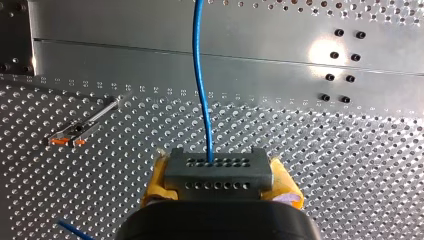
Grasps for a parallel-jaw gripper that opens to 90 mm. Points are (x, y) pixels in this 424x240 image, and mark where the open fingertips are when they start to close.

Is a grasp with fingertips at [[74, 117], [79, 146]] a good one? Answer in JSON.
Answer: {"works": true}

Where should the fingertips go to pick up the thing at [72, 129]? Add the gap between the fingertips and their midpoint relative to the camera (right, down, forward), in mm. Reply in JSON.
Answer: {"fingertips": [[37, 127], [115, 135]], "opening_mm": 81, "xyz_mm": [-144, 4, 317]}

